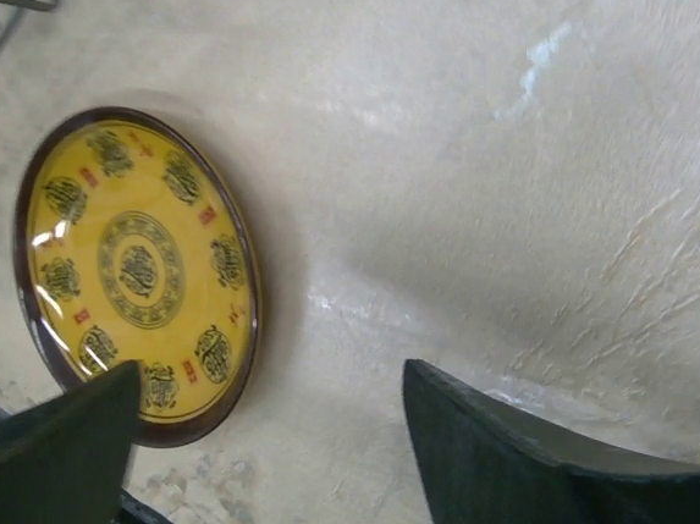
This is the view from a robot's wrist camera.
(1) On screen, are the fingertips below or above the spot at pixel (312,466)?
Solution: above
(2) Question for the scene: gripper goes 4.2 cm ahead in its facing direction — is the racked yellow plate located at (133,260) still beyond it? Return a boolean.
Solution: true
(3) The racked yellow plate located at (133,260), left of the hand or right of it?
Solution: left
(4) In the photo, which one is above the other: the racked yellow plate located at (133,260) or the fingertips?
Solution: the racked yellow plate located at (133,260)
